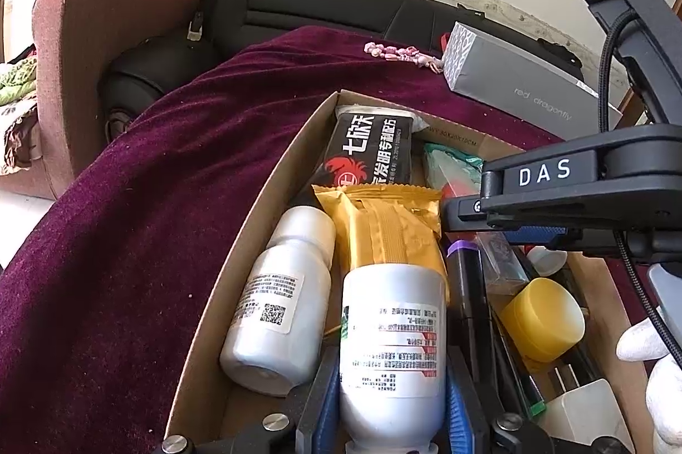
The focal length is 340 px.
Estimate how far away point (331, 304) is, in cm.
12.9
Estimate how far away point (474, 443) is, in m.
0.07
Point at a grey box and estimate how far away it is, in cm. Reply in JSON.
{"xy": [488, 69], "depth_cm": 39.7}
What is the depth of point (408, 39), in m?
1.12
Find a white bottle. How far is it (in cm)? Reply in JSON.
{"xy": [271, 346], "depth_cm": 9.6}
